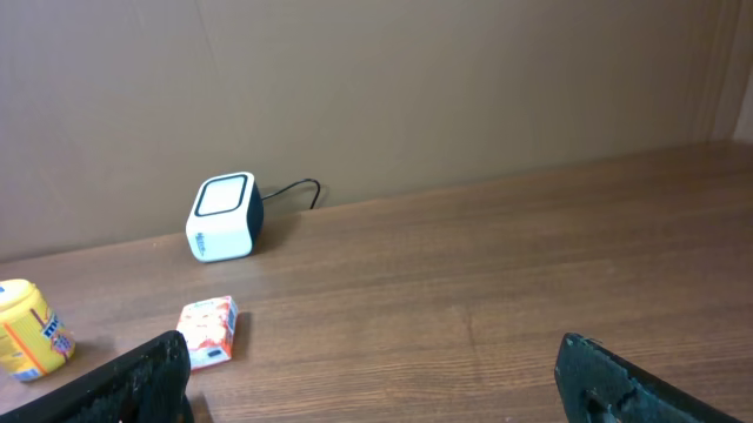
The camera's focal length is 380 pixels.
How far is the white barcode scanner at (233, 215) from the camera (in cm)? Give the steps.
True size ≈ 10.7 cm
Endpoints: (185, 223), (262, 211)
Apparent size = √((262 − 185)² + (223 − 211)²) = 78 px
Distance from the camera = focal length × true size / apparent size = 380 × 10.7 / 78 = 52.1 cm
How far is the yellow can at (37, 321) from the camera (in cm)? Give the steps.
True size ≈ 8.9 cm
Endpoints: (37, 289), (37, 377)
Apparent size = 377 − 289 = 88 px
Distance from the camera = focal length × true size / apparent size = 380 × 8.9 / 88 = 38.4 cm
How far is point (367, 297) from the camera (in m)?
0.408
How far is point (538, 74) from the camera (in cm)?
56.0
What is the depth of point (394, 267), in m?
0.452
